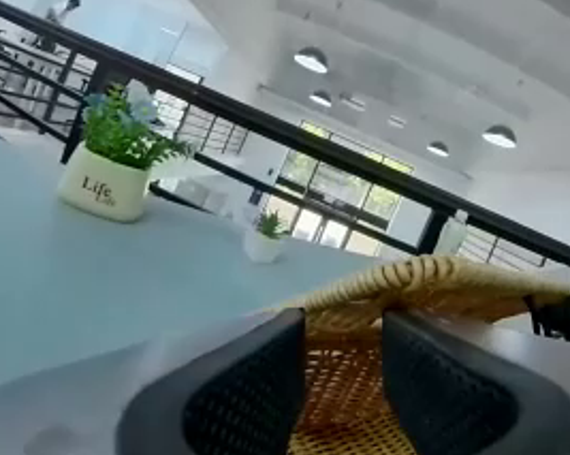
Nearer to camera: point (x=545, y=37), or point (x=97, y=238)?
Point (x=97, y=238)
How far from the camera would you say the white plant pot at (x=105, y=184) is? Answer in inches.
16.4 inches
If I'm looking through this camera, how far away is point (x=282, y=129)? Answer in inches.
40.9 inches
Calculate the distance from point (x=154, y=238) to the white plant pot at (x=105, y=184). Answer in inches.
3.9 inches
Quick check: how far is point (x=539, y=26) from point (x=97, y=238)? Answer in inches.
184.8 inches
